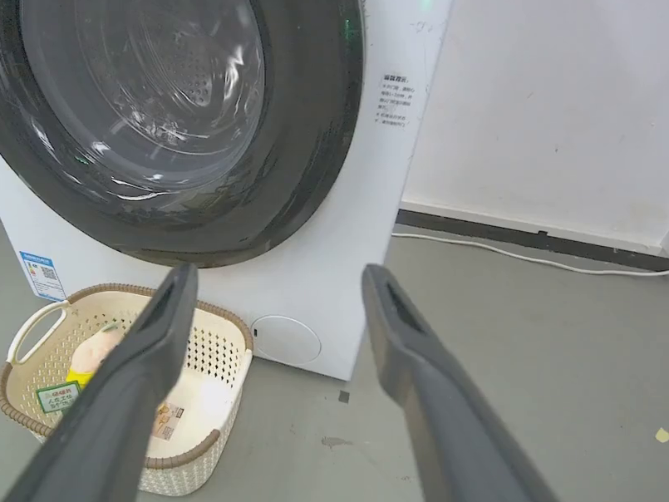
Not the pixel distance, the real one: how far is the spot at (11,424) from the spot at (537,205)? (in millimetres) Format: JSON
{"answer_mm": 1106}
For this image, is the camera closer to the spot at (11,424) or not, when compared with the spot at (537,205)? Format: JSON
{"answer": true}
What depth does the camera see the spot at (164,369) at? (in millimetres) Format: JSON
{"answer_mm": 80}
I want to know how far the spot at (273,83) is from the camera. (in millimetres) Format: JSON
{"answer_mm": 369}
